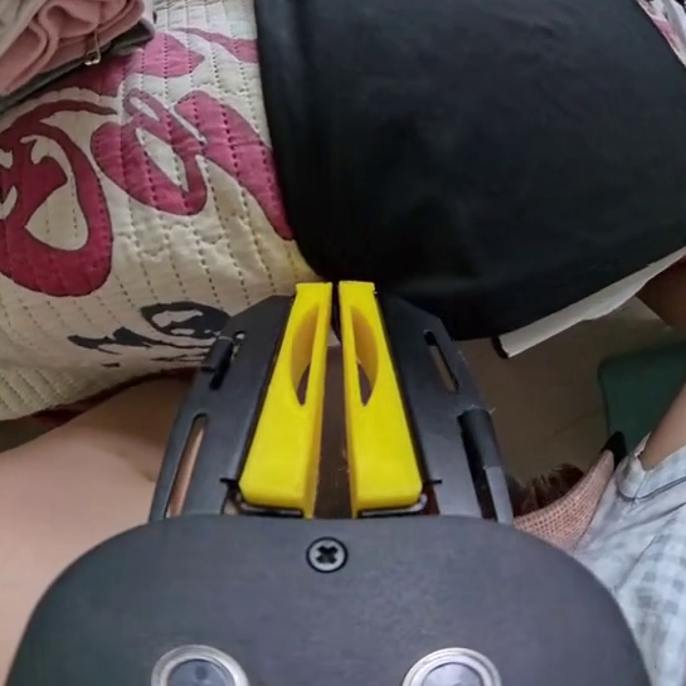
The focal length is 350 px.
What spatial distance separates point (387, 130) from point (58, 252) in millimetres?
174

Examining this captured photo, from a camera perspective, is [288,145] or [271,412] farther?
[288,145]

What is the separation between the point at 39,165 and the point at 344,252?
16.6 centimetres

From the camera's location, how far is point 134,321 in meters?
0.171

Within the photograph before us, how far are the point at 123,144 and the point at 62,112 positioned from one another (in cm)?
5.3

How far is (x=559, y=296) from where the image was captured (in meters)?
0.179

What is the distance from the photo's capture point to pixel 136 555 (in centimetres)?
4.8

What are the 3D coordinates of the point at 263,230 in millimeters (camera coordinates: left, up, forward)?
(38, 53, 161)

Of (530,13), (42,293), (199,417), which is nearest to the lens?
(199,417)

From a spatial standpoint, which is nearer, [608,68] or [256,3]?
[256,3]

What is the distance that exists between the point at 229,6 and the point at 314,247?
0.199 metres

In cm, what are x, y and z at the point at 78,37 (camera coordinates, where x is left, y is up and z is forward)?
(15.7, 16.8, 11.5)

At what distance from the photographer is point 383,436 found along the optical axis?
0.076 meters

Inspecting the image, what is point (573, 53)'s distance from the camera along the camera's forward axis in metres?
0.183

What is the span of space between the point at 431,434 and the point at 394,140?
0.143m

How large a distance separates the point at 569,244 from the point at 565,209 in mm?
21

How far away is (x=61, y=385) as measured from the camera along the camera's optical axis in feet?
0.804

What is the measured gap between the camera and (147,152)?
0.139 m

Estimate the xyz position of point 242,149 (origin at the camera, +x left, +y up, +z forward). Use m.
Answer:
(0.049, 0.092, 0.149)

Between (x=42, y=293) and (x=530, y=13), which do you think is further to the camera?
(x=530, y=13)

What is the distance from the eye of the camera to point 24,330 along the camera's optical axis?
145 mm

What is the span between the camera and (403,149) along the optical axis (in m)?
0.155

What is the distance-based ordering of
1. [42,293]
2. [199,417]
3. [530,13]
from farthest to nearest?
[530,13] > [42,293] > [199,417]
